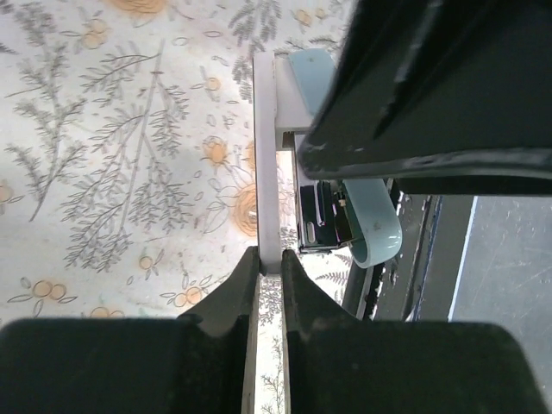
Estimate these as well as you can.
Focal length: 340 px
Question: What distance is pixel (353, 269) from the camera at?
Answer: Maybe 13 in.

Question: Of pixel (192, 169) and pixel (58, 131), which has the smaller depth?
Answer: The nearer one is pixel (58, 131).

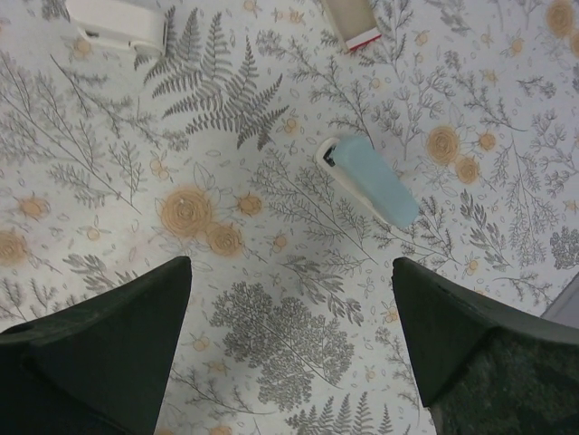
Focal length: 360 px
Question: What distance is pixel (274, 355) from the camera at?
Answer: Maybe 14 in.

Question: Of pixel (346, 384) and pixel (442, 372), which has the smaller depth?
Answer: The nearer one is pixel (442, 372).

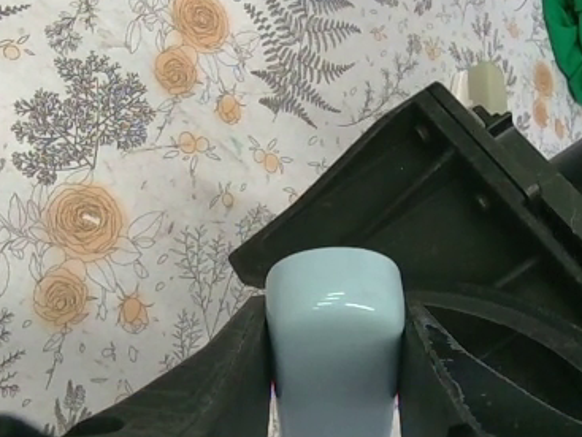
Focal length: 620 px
Question: What distance is pixel (532, 315) from the camera at?
Answer: Maybe 6 in.

Question: Of pixel (137, 312) and pixel (578, 167), which has the smaller depth?
Answer: The nearer one is pixel (578, 167).

